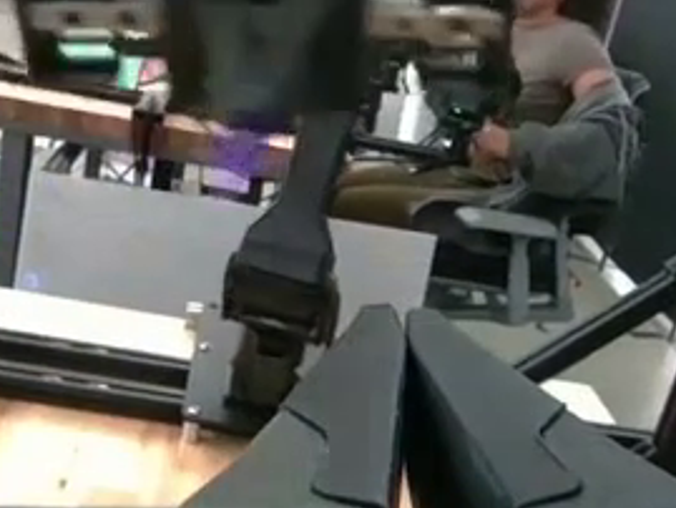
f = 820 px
Q: Guess how far pixel [66, 338] is from the lens.
A: It's about 0.72 m away.
Q: Guess how far pixel [31, 182] is from the lens.
A: It's about 1.55 m away.
Q: Guess how far pixel [189, 235] is from the lens.
A: It's about 1.56 m away.
Q: Guess how far pixel [139, 413] is from the lens.
A: It's about 0.66 m away.
Q: Guess how far pixel [144, 139] is from the lens.
A: It's about 1.60 m away.
Q: Guess how far pixel [245, 272] is from the lens.
A: It's about 0.62 m away.
Q: the depth at pixel [11, 89]?
A: Around 1.61 m.
